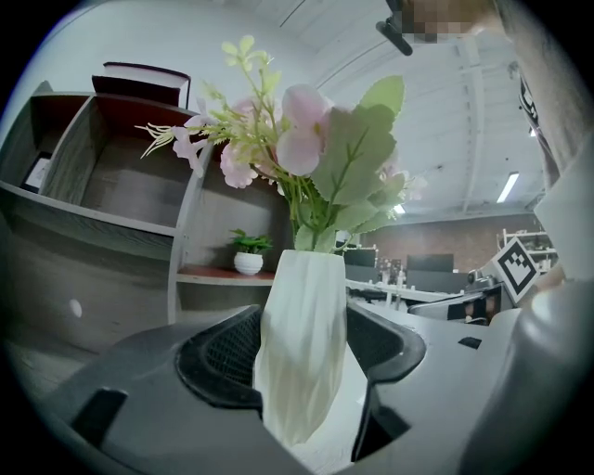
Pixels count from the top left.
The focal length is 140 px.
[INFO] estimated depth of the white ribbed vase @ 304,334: 6.5 centimetres
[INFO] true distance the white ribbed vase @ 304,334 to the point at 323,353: 1.7 centimetres
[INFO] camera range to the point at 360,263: 217.4 centimetres
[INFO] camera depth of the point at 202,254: 30.0 centimetres
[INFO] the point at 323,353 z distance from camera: 6.4 centimetres
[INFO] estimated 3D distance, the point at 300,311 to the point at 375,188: 7.6 centimetres
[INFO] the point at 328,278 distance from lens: 7.7 centimetres
